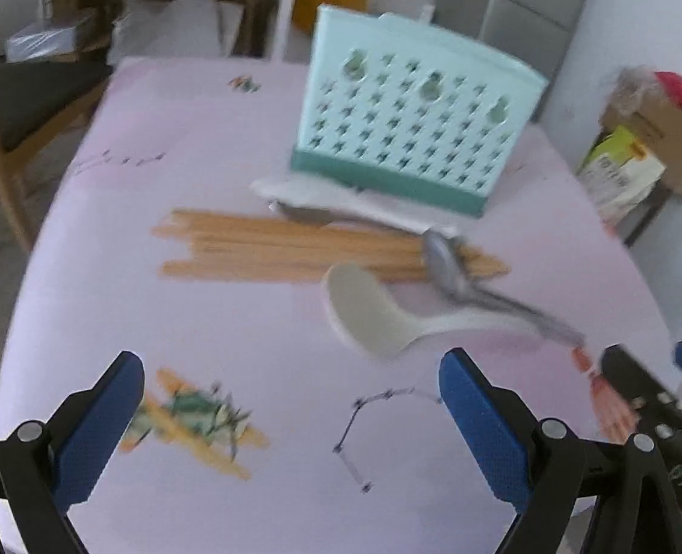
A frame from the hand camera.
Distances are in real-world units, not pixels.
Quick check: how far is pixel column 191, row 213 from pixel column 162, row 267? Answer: 5.1 cm.
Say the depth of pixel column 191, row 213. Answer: 24.1 cm.
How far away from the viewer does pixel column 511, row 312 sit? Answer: 25.9 cm.
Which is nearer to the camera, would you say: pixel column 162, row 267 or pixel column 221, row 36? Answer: Pixel column 162, row 267.
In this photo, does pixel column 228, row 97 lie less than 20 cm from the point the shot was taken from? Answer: No.
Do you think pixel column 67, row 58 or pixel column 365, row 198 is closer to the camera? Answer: Pixel column 365, row 198.
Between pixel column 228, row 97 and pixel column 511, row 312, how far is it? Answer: 36.8 cm.
